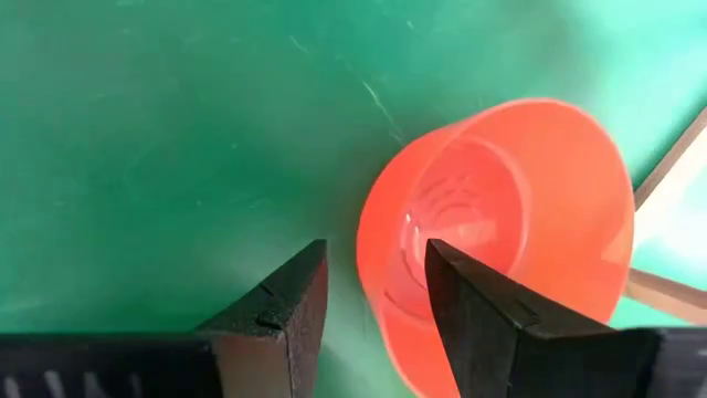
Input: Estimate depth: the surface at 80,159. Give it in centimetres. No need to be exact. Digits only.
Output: 12
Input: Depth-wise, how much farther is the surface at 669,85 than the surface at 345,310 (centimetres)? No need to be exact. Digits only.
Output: 5
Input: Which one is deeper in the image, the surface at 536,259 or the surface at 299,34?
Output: surface at 536,259
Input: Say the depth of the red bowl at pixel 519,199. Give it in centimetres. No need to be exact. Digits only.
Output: 17
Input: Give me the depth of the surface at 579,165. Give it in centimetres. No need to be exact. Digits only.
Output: 14
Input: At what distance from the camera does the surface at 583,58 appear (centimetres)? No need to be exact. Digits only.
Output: 18
